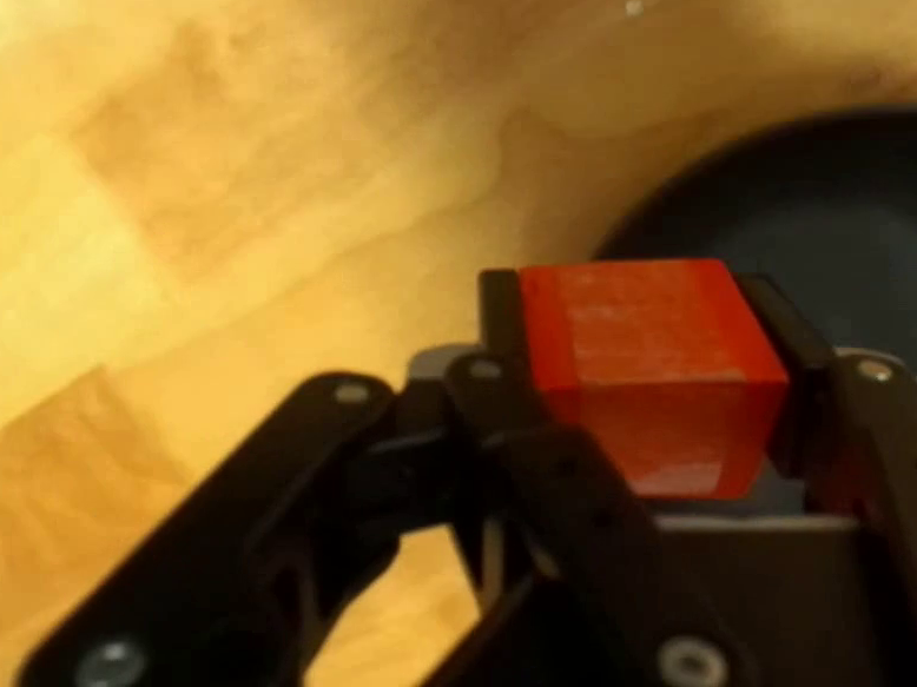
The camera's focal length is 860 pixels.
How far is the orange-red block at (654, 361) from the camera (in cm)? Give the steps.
Real size ≈ 4.1 cm
Opposite edges: (650, 261), (660, 500)
Size in pixels = √((660 - 650)² + (500 - 261)²) = 239 px
Depth = focal length · real size / size in pixels = 860 · 4.1 / 239 = 14.8 cm
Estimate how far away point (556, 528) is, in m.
0.086
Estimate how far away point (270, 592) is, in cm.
8.7
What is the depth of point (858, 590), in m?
0.087
